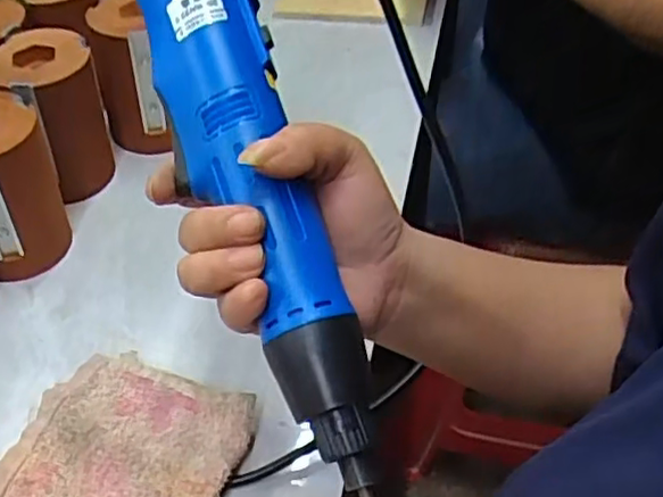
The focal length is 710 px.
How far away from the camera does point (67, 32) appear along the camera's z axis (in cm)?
51.5

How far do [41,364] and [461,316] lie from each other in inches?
10.27

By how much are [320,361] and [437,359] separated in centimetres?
8.9

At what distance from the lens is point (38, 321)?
0.451m

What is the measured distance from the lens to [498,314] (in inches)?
13.18

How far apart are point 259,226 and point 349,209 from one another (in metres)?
0.046

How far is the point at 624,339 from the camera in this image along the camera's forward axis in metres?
0.356

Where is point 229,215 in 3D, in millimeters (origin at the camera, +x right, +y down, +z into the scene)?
(-40, -11, 275)

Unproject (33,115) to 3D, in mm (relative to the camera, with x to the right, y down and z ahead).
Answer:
(-192, -83, 451)

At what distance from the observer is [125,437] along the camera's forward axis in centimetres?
37.1

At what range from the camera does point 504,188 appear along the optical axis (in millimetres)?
880

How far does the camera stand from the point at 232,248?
275mm

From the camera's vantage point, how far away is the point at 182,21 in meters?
0.306

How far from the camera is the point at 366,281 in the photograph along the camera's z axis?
1.003 ft

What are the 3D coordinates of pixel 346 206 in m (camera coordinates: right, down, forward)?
(0.004, -0.015, 0.300)

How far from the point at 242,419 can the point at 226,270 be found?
0.136 m

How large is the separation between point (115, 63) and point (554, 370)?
0.385 metres
